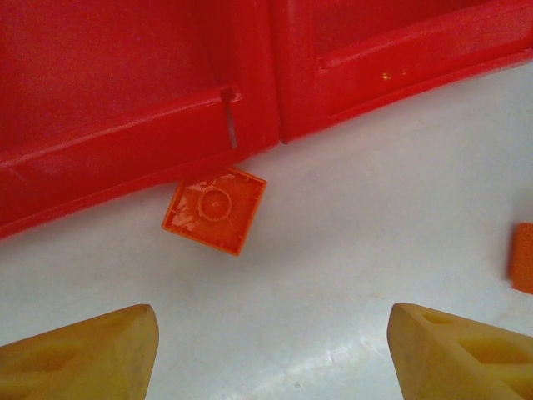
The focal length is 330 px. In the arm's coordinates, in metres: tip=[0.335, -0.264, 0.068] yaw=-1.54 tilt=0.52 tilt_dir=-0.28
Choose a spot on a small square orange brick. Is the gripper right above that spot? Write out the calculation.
Small square orange brick: pixel (215, 208)
Spot straight below the gripper: (253, 285)
Error right in the image ~ -0.016 m
Error up in the image ~ 0.033 m
Image right, in the arm's axes = (cos(yaw), sin(yaw)) = (cos(-1.54), sin(-1.54)) = (0.031, -1.000)
Image up, in the arm's axes = (-sin(yaw), cos(yaw)) = (1.000, 0.031)
Move = error right * image right + error up * image up = -0.016 * (0.031, -1.000) + 0.033 * (1.000, 0.031) = (0.033, 0.017) m
New position = tip + move = (0.335, -0.264) + (0.033, 0.017) = (0.368, -0.247) m
Distance to move = sqrt(0.033**2 + 0.017**2) = 0.037 m
Lined up (within 0.02 m)? 0.037 >= 0.02, so no
